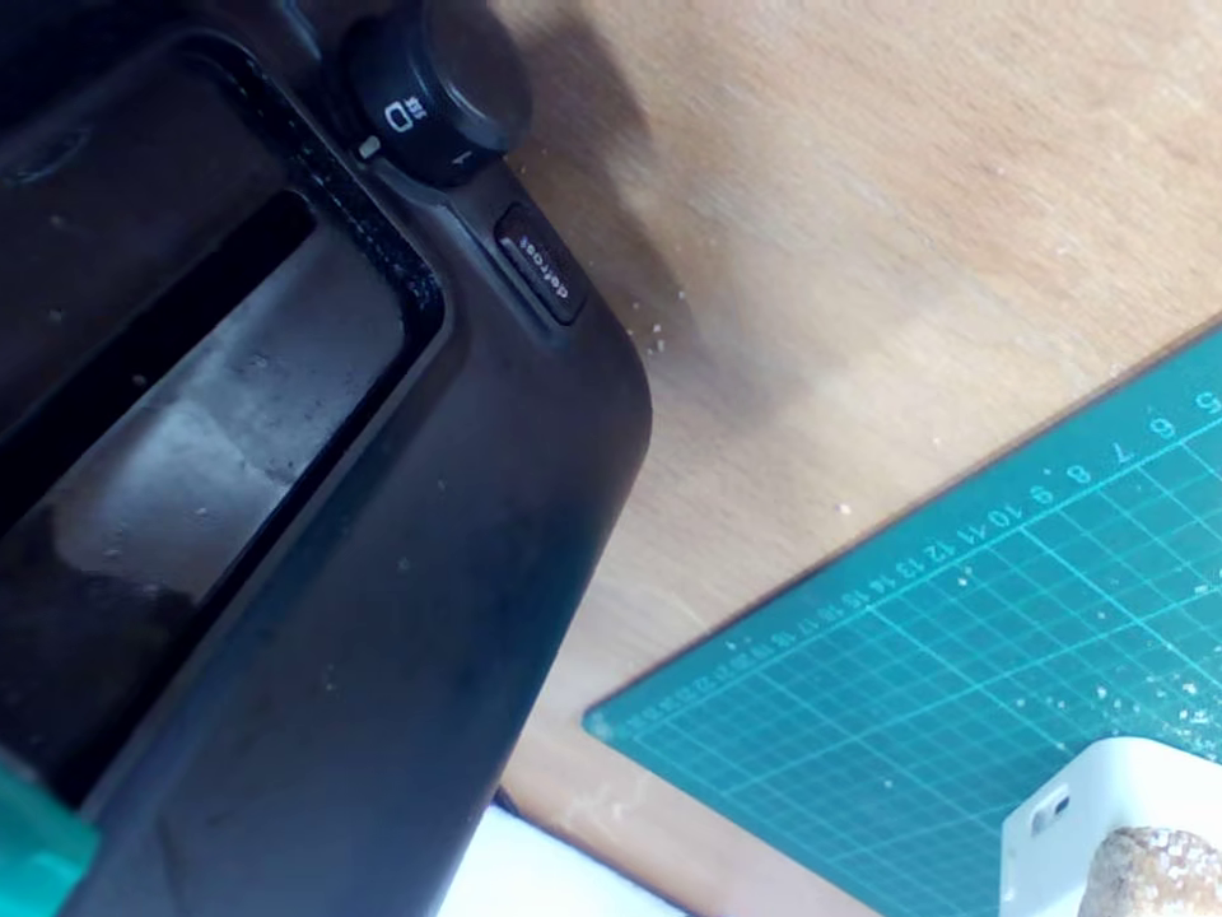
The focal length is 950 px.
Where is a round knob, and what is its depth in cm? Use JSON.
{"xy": [435, 68], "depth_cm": 18.7}
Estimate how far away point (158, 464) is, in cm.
14.9
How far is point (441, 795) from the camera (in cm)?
18.2
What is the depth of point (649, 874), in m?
0.597
